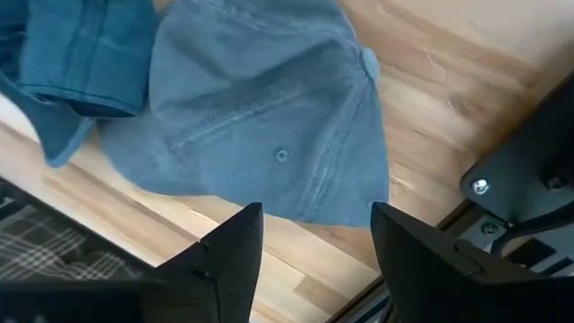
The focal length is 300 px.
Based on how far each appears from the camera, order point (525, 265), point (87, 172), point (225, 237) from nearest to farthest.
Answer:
point (225, 237), point (525, 265), point (87, 172)

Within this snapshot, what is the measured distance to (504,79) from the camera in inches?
7.09

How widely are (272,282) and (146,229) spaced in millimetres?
158

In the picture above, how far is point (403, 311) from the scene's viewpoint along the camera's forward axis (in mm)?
82

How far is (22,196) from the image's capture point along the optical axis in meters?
0.387

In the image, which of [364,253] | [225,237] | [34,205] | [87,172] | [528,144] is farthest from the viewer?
[34,205]

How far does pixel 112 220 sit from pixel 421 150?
0.349 m

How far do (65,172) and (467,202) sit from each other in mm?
397

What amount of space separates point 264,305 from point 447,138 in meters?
0.286

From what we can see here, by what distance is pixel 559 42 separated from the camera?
0.164 m

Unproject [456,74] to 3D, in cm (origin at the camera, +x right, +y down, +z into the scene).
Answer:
(10.6, -5.5, 18.6)

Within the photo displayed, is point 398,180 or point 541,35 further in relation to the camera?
point 398,180

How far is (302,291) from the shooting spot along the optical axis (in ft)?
1.093

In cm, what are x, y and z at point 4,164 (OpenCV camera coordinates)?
(-34.0, 0.4, 36.8)

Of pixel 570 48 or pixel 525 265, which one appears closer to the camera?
pixel 570 48

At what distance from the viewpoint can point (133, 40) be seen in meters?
0.186

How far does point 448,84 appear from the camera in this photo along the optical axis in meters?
0.190

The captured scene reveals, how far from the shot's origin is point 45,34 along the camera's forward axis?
0.170m

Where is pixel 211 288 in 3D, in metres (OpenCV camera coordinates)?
(-0.014, 0.024, 0.056)

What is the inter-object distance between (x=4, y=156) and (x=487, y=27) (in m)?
0.492

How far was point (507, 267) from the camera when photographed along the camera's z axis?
60mm

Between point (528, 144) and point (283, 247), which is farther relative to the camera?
point (283, 247)
